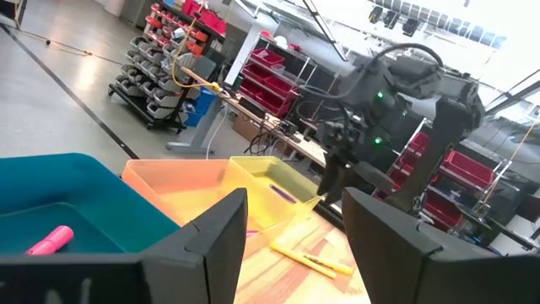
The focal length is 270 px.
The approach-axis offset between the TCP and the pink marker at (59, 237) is 123 mm.
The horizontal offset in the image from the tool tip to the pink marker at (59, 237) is 219 mm to the left.
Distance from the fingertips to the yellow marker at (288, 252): 412 mm.
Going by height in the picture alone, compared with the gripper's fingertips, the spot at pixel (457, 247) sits lower.
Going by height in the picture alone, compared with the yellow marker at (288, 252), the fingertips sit higher.
